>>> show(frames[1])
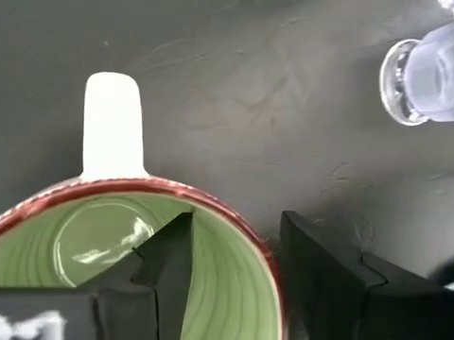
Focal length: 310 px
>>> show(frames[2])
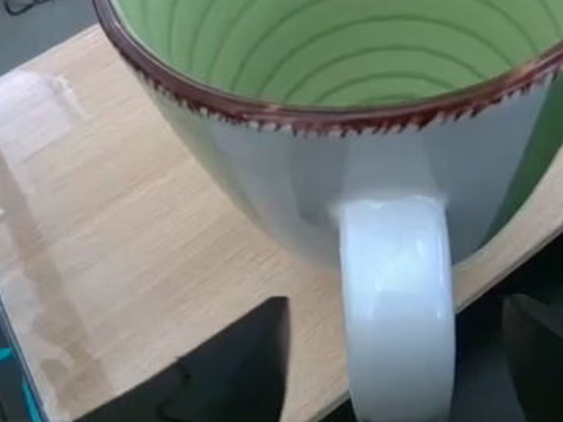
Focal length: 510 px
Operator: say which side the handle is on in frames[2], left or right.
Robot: Right
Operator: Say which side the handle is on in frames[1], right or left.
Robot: Left
